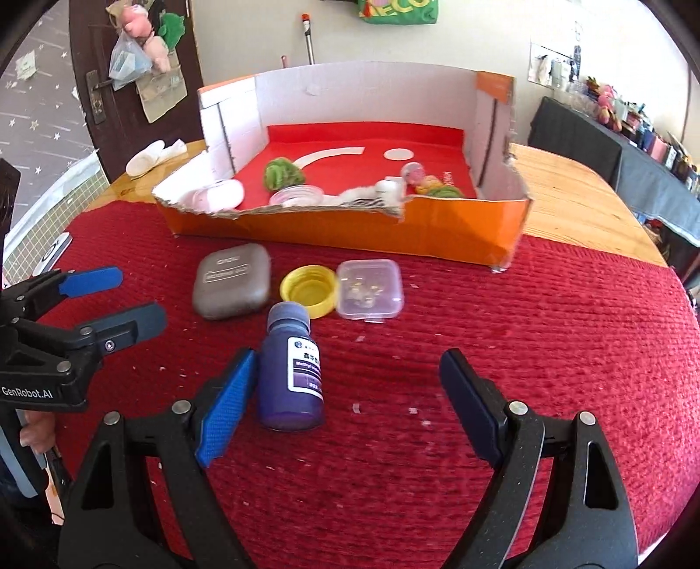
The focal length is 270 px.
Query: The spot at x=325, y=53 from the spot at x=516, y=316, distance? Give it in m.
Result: Roughly 1.367 meters.
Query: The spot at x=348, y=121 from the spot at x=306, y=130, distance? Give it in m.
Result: Roughly 0.056 meters.
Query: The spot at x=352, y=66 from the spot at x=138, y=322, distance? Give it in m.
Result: Roughly 0.322 meters.
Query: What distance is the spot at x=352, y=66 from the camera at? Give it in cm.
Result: The spot at x=352, y=66 sits about 24.2 centimeters away.
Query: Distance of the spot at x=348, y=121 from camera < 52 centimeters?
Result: yes
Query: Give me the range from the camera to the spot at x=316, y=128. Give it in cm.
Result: 30.3 centimeters.
